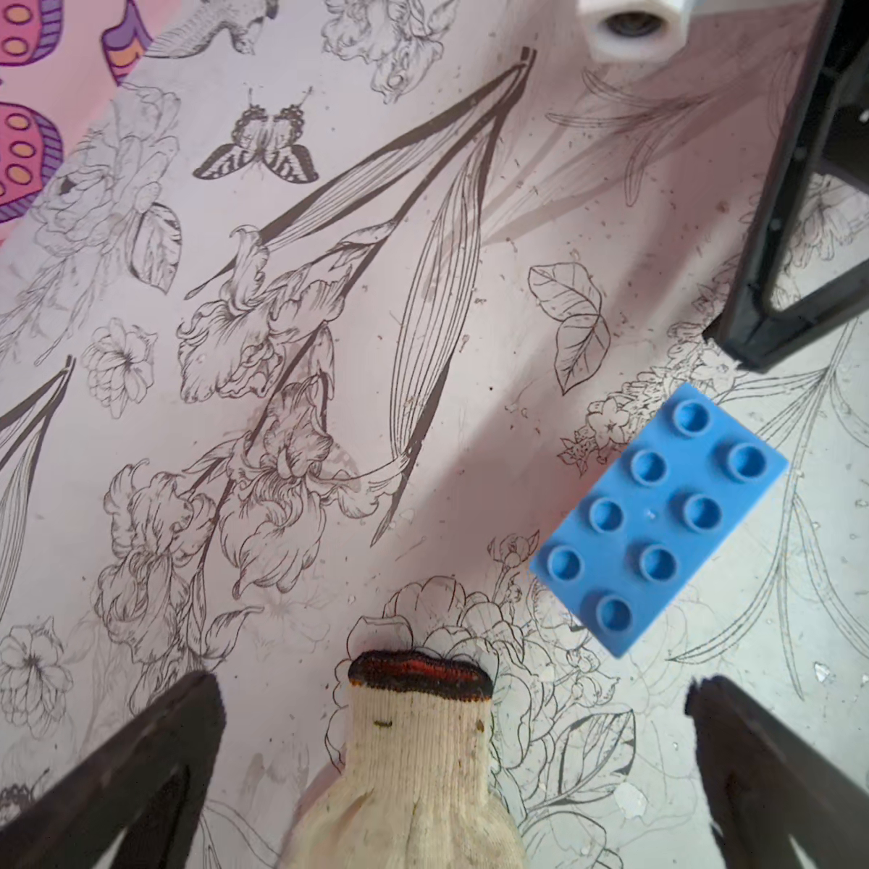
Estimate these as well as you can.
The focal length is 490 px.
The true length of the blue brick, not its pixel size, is 6 cm.
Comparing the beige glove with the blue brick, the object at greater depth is the beige glove.
